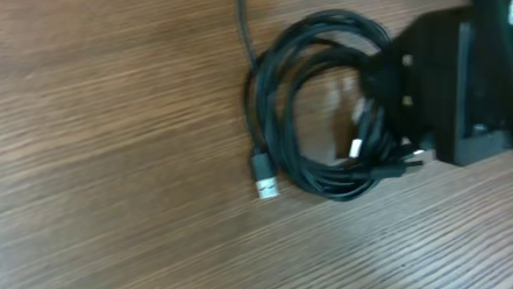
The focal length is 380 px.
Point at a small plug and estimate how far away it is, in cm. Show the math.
Location: (263, 170)
Endpoints: (259, 153), (270, 197)
Size in the image = √((270 - 259)² + (197 - 153)²) = 45 px
Physical size ≈ 3.1 cm
Distance from the camera = focal length · physical size / size in the image = 380 · 3.1 / 45 = 26.2 cm
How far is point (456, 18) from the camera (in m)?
0.16
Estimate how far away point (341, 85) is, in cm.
27.1
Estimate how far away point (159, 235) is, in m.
0.23
